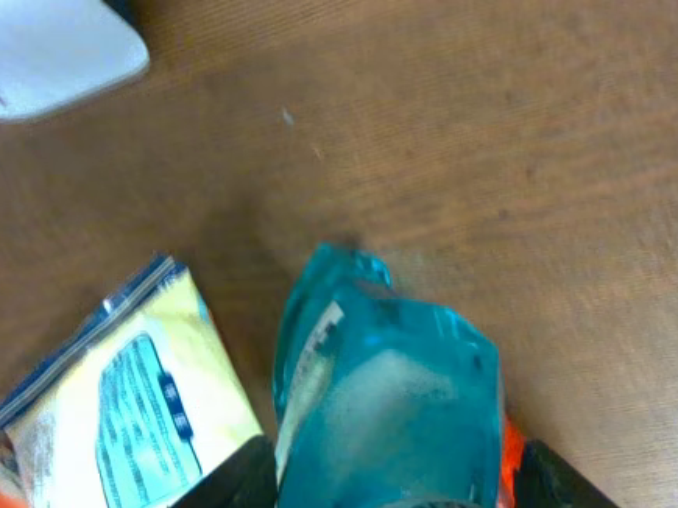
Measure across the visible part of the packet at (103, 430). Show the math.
Physical span ≈ 9.5 cm
Edges: (27, 493), (219, 336)
Span in the image = sqrt((219 - 27)^2 + (493 - 336)^2) = 248 px
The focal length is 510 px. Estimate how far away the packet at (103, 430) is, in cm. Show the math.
Depth = focal length * physical span / span in the image = 510 * 9.5 / 248 = 19.5 cm
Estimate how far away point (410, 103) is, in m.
0.208
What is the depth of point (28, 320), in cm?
24.4
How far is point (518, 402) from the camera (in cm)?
20.1
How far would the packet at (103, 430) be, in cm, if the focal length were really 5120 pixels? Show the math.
Depth = focal length * physical span / span in the image = 5120 * 9.5 / 248 = 196.1 cm
